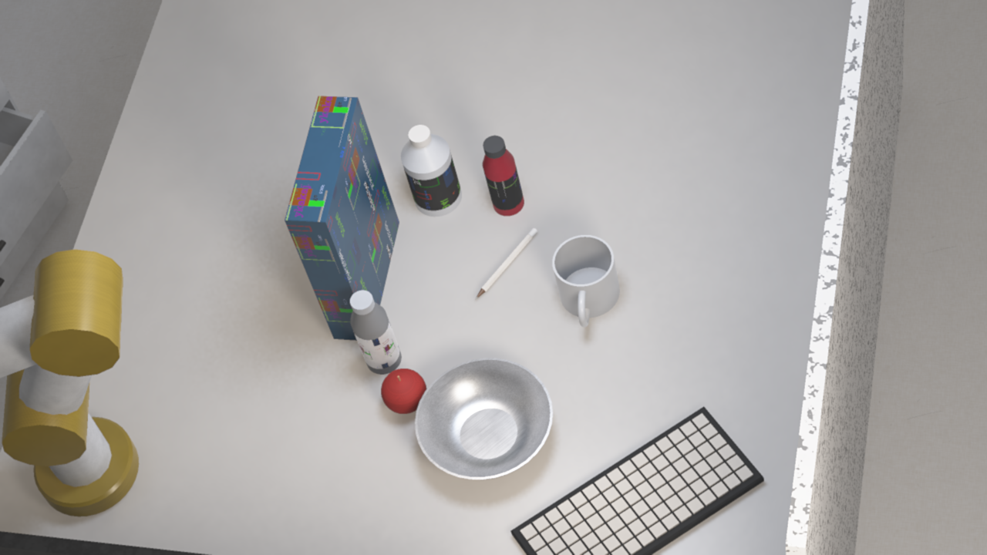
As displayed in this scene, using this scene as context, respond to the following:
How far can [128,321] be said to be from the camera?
284.2 centimetres

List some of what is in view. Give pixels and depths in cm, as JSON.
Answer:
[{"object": "bottle", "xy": [430, 173], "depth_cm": 277.6}, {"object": "box", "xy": [341, 212], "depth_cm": 258.9}]

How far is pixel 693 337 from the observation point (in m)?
2.68

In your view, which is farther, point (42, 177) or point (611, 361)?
point (42, 177)

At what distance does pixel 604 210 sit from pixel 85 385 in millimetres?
776

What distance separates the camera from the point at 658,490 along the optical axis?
8.354 ft

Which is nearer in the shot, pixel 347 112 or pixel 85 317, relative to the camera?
pixel 85 317

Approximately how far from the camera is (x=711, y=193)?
2809 millimetres

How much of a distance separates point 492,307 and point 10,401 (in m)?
0.66

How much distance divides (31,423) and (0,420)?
1.09 metres

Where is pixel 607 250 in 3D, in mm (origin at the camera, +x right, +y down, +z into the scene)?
(153, -37, 2702)

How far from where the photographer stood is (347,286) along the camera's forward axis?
2.65 meters

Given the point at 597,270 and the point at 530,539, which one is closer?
the point at 530,539

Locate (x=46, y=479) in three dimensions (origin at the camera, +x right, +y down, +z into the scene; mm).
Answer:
(-595, 269, 2675)

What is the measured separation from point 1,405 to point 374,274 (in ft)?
3.62

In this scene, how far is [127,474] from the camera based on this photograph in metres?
2.67

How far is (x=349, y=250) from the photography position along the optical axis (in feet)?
8.64

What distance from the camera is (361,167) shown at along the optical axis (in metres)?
2.66
